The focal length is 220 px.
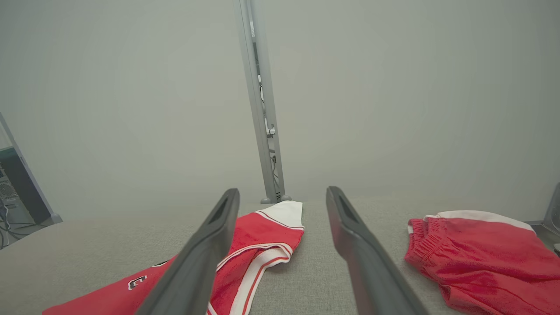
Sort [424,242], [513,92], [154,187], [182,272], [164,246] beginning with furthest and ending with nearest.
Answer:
[154,187], [513,92], [164,246], [424,242], [182,272]

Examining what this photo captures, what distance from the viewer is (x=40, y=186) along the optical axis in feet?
2.750

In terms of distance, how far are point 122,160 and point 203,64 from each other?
0.462m

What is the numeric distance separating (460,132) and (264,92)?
601 millimetres

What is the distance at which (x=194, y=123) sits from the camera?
70.9 cm

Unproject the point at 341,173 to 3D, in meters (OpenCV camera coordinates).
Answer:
(0.209, -0.006, 0.729)

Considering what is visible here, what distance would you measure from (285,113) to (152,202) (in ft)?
2.000

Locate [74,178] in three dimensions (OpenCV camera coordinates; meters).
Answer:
(-0.795, 0.012, 0.816)

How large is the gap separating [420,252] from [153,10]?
0.825m

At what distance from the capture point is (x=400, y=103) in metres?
0.628

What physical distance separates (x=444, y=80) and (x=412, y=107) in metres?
0.106

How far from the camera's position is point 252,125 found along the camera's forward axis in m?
0.698

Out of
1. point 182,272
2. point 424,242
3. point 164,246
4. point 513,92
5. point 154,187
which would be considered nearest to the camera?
point 182,272

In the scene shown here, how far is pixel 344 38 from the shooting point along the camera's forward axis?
1.944 ft

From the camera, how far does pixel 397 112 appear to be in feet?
2.090

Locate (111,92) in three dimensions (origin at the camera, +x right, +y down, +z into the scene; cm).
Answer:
(-54.1, -26.9, 68.3)

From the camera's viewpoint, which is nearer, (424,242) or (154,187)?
(424,242)

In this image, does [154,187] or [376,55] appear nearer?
[376,55]

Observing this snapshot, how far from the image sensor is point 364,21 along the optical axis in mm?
572

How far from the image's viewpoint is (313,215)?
421 millimetres

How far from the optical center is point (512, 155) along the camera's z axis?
0.625 metres

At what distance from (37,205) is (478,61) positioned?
2.014 meters

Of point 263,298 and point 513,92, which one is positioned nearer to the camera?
point 263,298
